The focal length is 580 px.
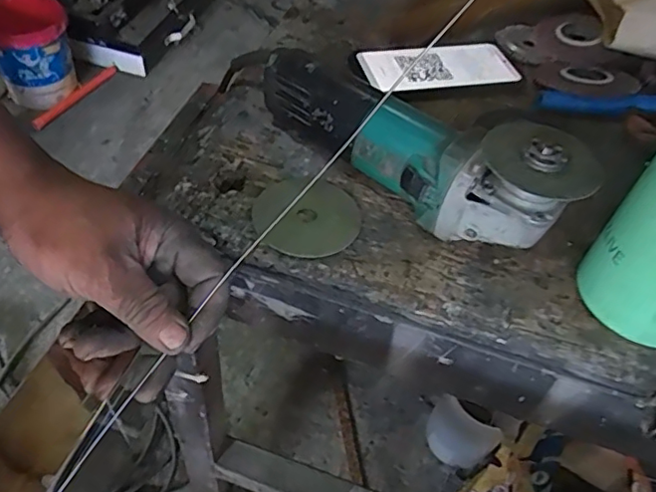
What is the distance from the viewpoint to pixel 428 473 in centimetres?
104.8

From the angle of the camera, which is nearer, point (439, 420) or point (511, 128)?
point (511, 128)

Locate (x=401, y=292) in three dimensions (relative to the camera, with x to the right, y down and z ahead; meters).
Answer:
(0.052, 0.033, 0.408)

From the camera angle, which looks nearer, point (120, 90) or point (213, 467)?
point (213, 467)

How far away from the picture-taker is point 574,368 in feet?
1.298

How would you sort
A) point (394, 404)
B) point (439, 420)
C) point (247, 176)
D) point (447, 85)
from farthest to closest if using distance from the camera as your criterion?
1. point (394, 404)
2. point (439, 420)
3. point (447, 85)
4. point (247, 176)

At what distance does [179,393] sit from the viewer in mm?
635

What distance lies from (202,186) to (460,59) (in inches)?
11.28

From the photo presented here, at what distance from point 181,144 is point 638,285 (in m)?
0.359

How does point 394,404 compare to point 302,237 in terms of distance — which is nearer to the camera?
point 302,237

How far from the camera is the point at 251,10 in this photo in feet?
5.795

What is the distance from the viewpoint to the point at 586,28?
604 millimetres

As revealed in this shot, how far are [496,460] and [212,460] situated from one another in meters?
0.517

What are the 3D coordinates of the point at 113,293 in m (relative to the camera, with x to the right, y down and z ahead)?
(-0.109, 0.024, 0.288)

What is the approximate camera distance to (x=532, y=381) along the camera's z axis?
1.344ft

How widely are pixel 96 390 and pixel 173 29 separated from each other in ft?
4.982

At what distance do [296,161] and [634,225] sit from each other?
25.1 centimetres

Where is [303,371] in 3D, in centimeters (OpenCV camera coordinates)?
(-4.9, 24.9, 113.6)

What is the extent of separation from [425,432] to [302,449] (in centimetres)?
23.9

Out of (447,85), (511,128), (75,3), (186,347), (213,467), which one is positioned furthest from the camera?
(75,3)

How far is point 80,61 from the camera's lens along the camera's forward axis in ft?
5.356

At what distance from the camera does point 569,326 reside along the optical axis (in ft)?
1.328

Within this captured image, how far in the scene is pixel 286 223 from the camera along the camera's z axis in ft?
1.422
